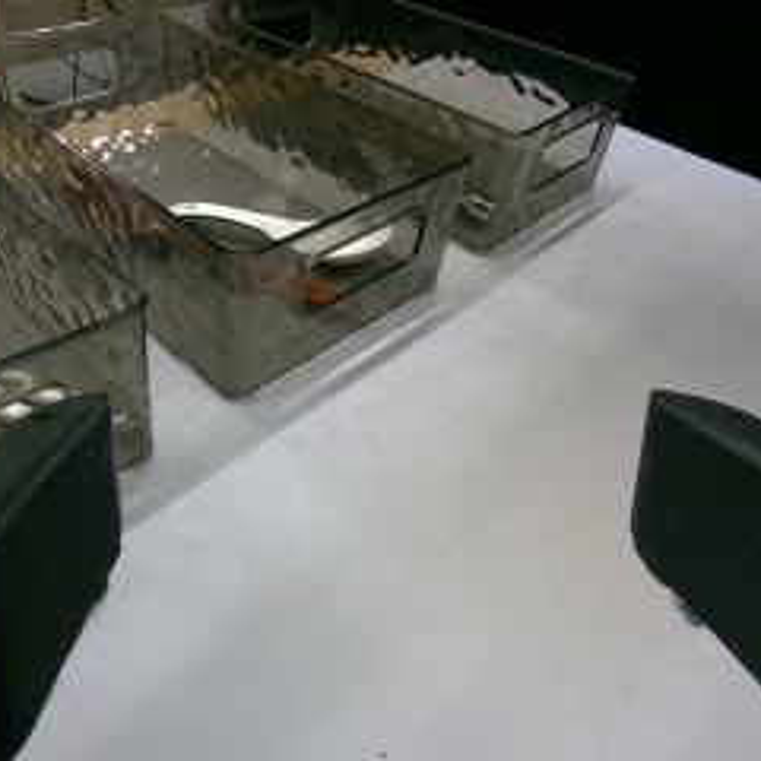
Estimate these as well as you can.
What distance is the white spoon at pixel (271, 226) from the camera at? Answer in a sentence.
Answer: That's 38.4 cm.
